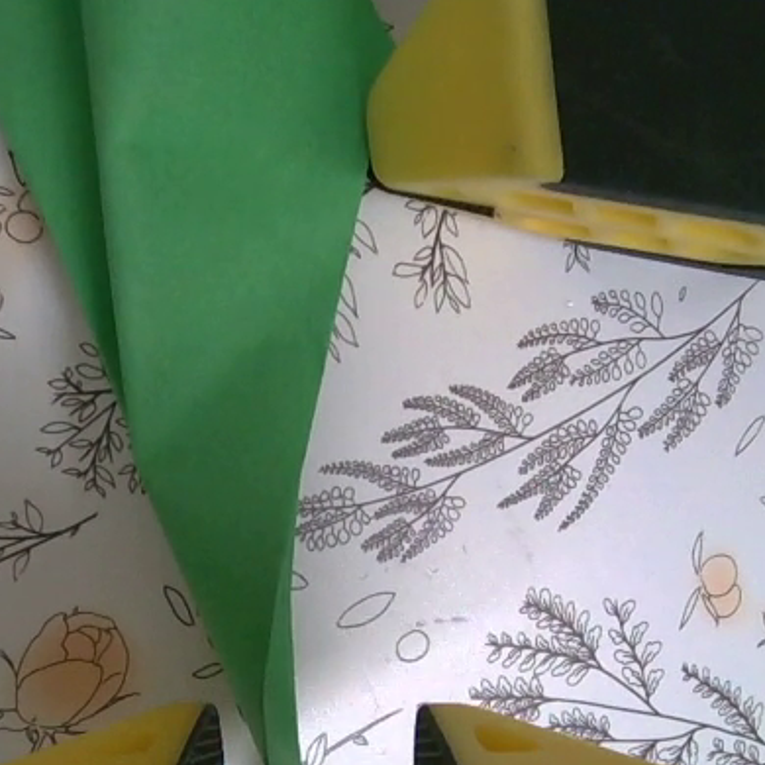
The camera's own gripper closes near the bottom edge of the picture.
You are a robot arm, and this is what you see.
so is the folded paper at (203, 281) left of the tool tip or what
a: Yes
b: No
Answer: a
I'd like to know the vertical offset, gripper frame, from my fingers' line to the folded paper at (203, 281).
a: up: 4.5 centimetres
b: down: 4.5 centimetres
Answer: a
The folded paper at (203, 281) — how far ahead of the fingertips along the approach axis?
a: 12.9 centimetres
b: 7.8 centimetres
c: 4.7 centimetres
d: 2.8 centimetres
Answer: c
